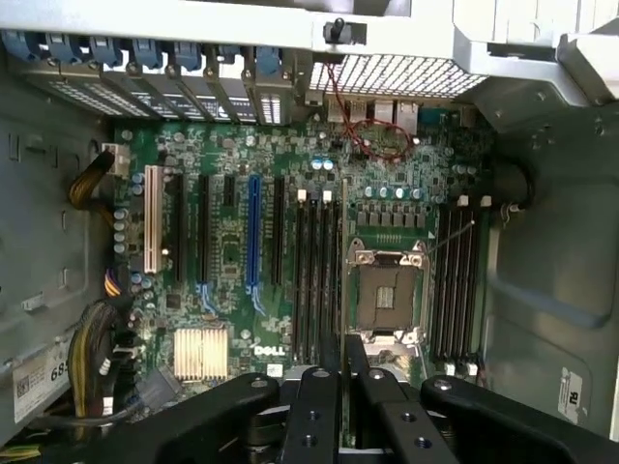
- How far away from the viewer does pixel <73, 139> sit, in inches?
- Approximately 10.4 in.
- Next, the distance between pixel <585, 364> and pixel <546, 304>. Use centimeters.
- Approximately 4.8 cm.
